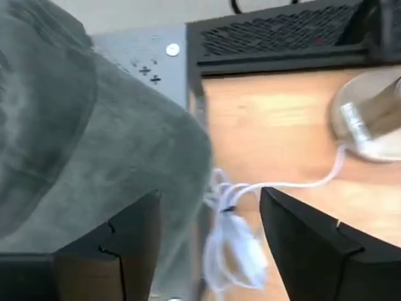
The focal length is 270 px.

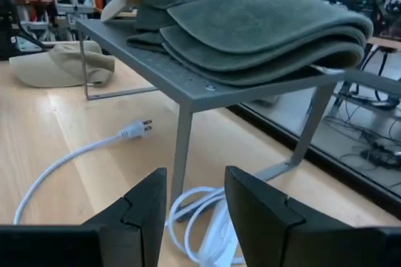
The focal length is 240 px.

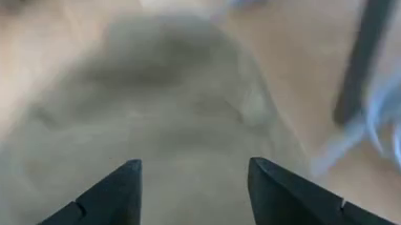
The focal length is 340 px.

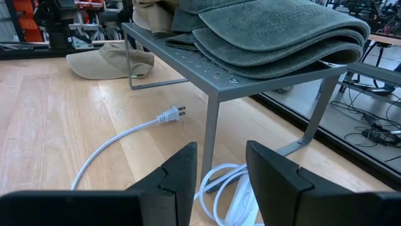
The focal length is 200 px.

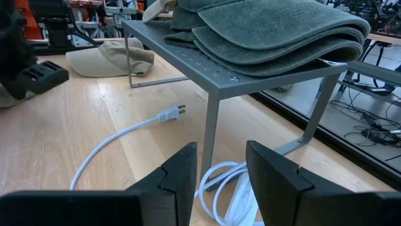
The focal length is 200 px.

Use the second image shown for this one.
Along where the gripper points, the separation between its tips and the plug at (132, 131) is 24 centimeters.
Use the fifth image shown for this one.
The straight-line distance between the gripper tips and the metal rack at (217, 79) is 10 centimeters.
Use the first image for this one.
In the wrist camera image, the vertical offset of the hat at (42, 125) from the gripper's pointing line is 2 centimeters up.
